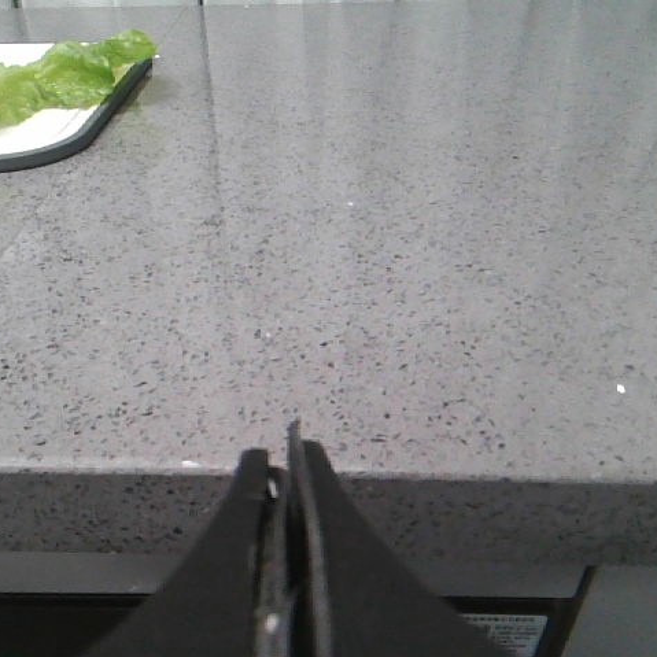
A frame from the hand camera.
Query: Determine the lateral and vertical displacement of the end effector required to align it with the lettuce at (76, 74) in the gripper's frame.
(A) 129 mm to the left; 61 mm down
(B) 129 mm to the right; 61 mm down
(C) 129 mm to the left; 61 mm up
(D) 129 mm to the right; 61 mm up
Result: C
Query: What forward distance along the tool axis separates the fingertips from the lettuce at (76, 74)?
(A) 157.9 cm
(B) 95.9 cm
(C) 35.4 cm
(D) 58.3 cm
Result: C
